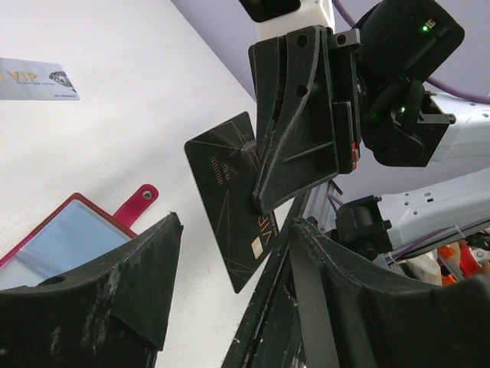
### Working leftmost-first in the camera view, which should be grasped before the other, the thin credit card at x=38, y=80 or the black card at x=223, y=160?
the thin credit card

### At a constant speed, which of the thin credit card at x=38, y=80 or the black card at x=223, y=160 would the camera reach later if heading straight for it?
the thin credit card

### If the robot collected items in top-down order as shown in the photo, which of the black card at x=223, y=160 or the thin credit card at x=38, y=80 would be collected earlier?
the thin credit card

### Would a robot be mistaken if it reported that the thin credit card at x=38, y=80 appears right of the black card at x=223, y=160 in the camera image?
yes

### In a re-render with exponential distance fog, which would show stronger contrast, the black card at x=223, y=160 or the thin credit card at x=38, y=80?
the black card

